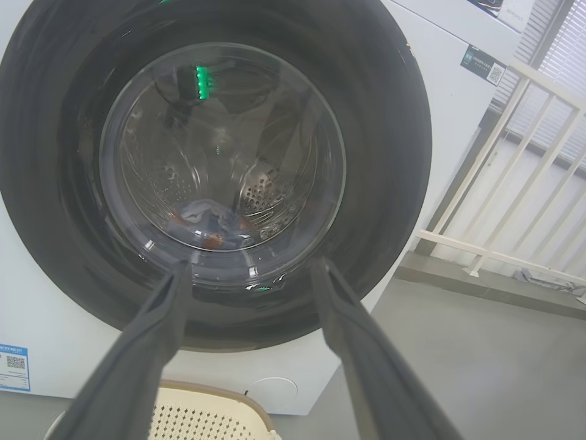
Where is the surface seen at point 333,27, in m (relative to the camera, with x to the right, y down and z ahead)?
(0.038, -0.182, 0.277)

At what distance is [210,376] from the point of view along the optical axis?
493 millimetres

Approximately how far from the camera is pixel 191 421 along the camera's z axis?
0.455 meters

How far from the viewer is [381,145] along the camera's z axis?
34.6 cm

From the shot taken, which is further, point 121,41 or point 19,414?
point 19,414

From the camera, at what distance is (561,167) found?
4.038 ft

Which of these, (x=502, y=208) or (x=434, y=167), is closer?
(x=434, y=167)

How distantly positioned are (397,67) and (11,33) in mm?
375

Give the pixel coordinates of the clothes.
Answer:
(212,217)

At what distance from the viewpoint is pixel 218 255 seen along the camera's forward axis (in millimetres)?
448

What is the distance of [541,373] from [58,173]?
1.489 metres

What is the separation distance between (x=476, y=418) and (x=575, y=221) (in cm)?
105.5

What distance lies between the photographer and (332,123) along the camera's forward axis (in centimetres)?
34.3

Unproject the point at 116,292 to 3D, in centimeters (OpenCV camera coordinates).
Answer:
(-22.1, 9.2, 34.9)

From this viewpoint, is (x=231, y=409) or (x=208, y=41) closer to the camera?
(x=208, y=41)

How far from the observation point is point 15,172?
10.35 inches

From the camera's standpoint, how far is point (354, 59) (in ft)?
0.970

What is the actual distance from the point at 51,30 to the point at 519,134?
1.404 metres
